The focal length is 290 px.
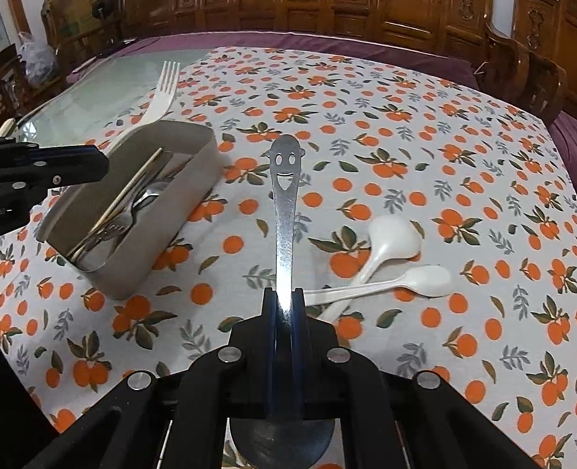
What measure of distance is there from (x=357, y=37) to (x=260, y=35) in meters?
0.426

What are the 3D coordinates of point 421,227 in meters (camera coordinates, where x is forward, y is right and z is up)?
(0.277, 0.137, 0.006)

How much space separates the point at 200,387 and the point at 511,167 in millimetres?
471

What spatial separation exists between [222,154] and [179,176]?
0.365 ft

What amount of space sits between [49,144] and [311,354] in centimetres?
70.0

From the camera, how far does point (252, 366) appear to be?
3.09 inches

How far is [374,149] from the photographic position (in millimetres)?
352

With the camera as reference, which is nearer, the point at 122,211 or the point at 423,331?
the point at 423,331

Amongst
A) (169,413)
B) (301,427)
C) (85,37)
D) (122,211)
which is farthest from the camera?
(85,37)

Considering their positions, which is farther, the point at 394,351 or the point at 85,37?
the point at 85,37

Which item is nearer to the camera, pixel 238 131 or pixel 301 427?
pixel 301 427

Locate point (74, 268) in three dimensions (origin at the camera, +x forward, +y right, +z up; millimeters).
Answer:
(213, -197, -33)

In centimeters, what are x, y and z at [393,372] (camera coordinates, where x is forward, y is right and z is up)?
(19.6, 8.1, -10.7)

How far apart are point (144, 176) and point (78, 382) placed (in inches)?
10.26

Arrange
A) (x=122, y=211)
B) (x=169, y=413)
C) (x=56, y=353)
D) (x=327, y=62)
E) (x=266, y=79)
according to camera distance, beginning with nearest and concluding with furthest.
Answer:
(x=169, y=413)
(x=56, y=353)
(x=122, y=211)
(x=266, y=79)
(x=327, y=62)

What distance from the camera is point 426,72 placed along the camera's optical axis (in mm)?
794

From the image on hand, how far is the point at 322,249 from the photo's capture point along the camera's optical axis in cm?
26.8

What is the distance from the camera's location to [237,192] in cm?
31.6

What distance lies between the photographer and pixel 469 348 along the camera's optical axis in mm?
199

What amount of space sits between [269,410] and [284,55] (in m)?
0.695

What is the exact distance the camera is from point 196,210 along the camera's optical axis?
303 mm

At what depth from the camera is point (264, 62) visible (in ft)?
1.827

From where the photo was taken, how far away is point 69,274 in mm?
258
